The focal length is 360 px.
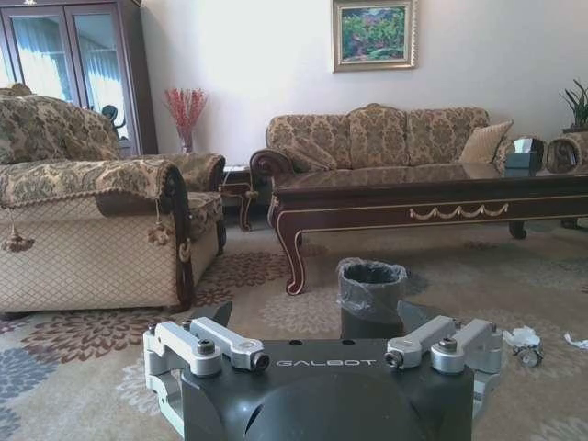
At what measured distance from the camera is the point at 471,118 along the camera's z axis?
329.7cm

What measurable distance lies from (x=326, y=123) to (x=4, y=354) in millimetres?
2807

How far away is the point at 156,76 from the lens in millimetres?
3494

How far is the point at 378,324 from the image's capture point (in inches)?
45.65

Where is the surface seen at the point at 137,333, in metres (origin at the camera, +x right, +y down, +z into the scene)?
(-0.613, 0.417, 1.392)

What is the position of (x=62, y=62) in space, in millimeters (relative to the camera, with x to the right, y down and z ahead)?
(-2032, -1411, 3115)

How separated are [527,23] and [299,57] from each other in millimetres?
2197

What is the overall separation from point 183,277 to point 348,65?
2.805m

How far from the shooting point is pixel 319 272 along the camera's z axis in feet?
6.573

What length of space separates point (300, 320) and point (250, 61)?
283.9 centimetres

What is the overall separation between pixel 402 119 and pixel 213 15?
2029 millimetres

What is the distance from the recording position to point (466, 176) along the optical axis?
5.512ft

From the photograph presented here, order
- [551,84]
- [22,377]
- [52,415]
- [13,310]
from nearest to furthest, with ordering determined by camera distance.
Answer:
1. [52,415]
2. [22,377]
3. [13,310]
4. [551,84]

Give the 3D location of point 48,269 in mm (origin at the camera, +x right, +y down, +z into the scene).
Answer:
(-1028, 184, 1489)

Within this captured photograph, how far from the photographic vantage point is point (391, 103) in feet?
11.719

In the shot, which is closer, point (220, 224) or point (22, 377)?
point (22, 377)

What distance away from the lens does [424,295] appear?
64.59 inches

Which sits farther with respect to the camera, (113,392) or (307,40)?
(307,40)

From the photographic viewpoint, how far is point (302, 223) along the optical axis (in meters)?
1.644

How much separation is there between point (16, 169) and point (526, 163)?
2348mm

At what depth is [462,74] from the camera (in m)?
3.512

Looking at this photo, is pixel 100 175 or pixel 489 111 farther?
pixel 489 111

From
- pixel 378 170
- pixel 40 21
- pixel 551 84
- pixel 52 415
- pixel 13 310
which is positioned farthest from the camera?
pixel 551 84
